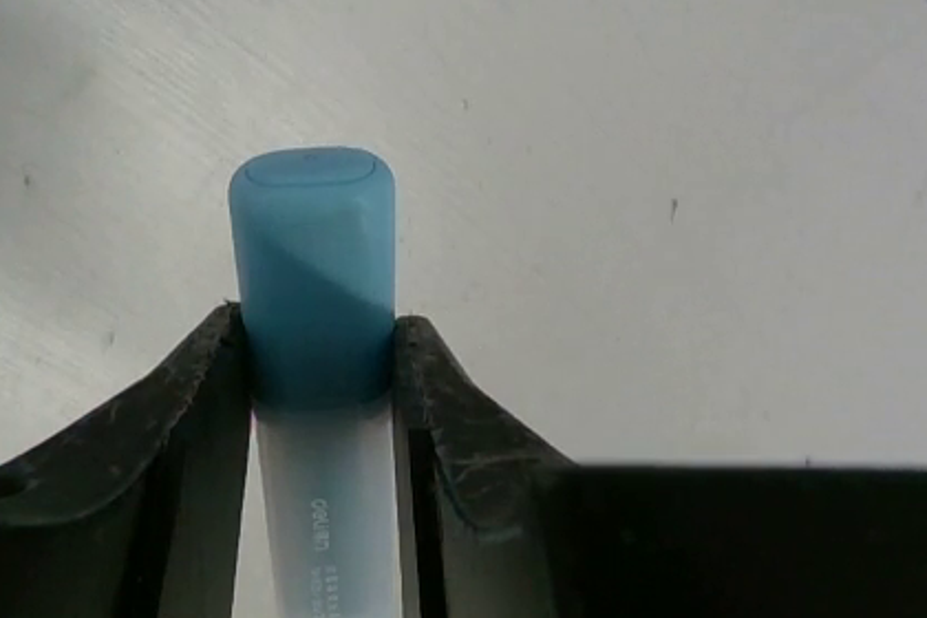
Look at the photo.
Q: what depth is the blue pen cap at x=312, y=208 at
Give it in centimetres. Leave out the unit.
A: 11.8
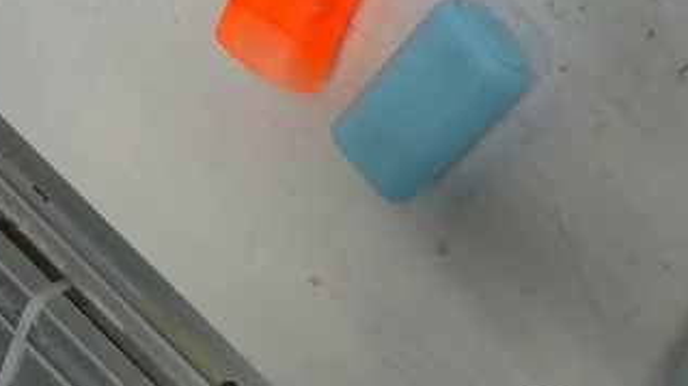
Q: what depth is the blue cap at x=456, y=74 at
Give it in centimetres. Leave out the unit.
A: 16.2
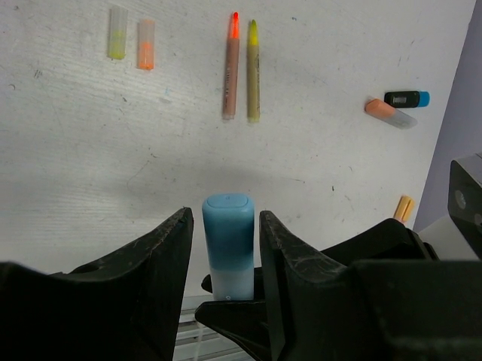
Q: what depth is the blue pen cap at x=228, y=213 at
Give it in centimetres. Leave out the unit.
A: 12.9
